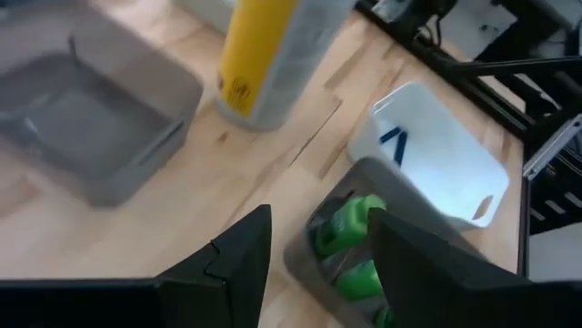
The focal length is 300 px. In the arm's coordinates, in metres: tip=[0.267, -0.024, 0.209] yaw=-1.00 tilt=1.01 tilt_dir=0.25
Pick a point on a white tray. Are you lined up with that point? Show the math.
White tray: at (456, 174)
Spot straight below the gripper: (202, 302)
Gap right in the picture ≈ 0.336 m
Gap up in the picture ≈ 0.194 m
Picture right, in the arm's axes = (cos(yaw), sin(yaw)) = (cos(-1.00), sin(-1.00)) = (0.540, -0.841)
Picture up, in the arm's axes = (-sin(yaw), cos(yaw)) = (0.841, 0.540)
Move = gap right * picture right + gap up * picture up = 0.336 * (0.540, -0.841) + 0.194 * (0.841, 0.540) = (0.345, -0.178) m
New position = tip + move = (0.267, -0.024) + (0.345, -0.178) = (0.612, -0.202) m
Length of the move = sqrt(0.345^2 + (-0.178)^2) = 0.388 m
Lined up (within 0.02 m)? 0.388 >= 0.02, so no
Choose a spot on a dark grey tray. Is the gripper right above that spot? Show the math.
Dark grey tray: at (368, 179)
Spot straight below the gripper: (202, 302)
Gap right in the picture ≈ 0.152 m
Gap up in the picture ≈ 0.132 m
Picture right, in the arm's axes = (cos(yaw), sin(yaw)) = (cos(-1.00), sin(-1.00)) = (0.540, -0.841)
Picture up, in the arm's axes = (-sin(yaw), cos(yaw)) = (0.841, 0.540)
Move = gap right * picture right + gap up * picture up = 0.152 * (0.540, -0.841) + 0.132 * (0.841, 0.540) = (0.193, -0.057) m
New position = tip + move = (0.267, -0.024) + (0.193, -0.057) = (0.460, -0.081) m
Length of the move = sqrt(0.193^2 + (-0.057)^2) = 0.201 m
Lined up (within 0.02 m)? 0.201 >= 0.02, so no
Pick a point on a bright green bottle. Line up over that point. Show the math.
Bright green bottle: at (342, 232)
Spot straight below the gripper: (202, 302)
Gap right in the picture ≈ 0.109 m
Gap up in the picture ≈ 0.060 m
Picture right, in the arm's axes = (cos(yaw), sin(yaw)) = (cos(-1.00), sin(-1.00)) = (0.540, -0.841)
Picture up, in the arm's axes = (-sin(yaw), cos(yaw)) = (0.841, 0.540)
Move = gap right * picture right + gap up * picture up = 0.109 * (0.540, -0.841) + 0.060 * (0.841, 0.540) = (0.109, -0.059) m
New position = tip + move = (0.267, -0.024) + (0.109, -0.059) = (0.376, -0.083) m
Length of the move = sqrt(0.109^2 + (-0.059)^2) = 0.124 m
Already lined up (within 0.02 m)? 0.124 >= 0.02, so no
